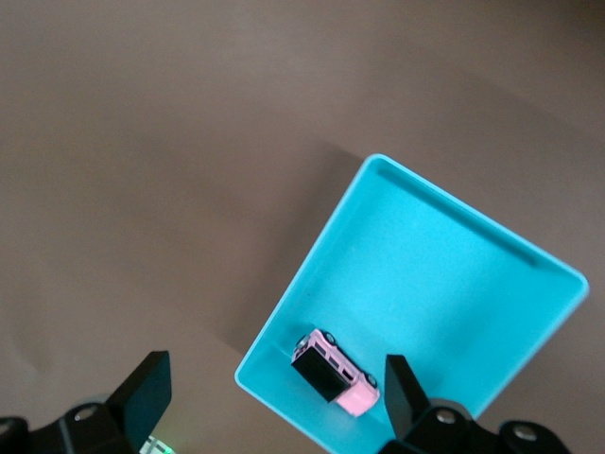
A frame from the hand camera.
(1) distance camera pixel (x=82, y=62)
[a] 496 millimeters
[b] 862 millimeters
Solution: [a]
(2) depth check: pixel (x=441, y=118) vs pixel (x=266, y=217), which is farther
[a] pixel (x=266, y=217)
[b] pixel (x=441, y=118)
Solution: [a]
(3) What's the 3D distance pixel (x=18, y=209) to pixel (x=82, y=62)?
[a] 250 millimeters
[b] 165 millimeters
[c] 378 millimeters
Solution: [a]
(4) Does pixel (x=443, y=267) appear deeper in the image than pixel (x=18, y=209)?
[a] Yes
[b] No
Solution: [b]
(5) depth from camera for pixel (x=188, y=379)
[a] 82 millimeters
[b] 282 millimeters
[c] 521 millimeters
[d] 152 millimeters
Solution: [c]
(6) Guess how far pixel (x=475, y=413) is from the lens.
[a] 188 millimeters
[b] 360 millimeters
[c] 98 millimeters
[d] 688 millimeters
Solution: [b]
